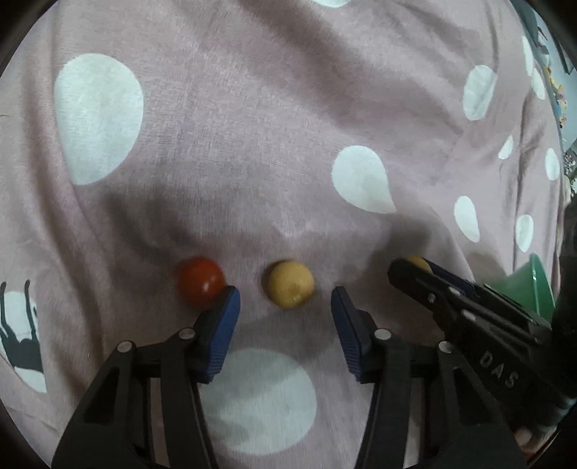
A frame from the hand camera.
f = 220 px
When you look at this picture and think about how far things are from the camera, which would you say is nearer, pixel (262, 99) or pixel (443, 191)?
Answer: Looks like pixel (262, 99).
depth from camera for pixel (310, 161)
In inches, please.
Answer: Maybe 5.7 inches.
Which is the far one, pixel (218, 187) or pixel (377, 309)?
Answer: Pixel (377, 309).
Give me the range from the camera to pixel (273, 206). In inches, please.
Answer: 4.8 inches from the camera.
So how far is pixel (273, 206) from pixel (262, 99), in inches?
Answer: About 2.7 inches.
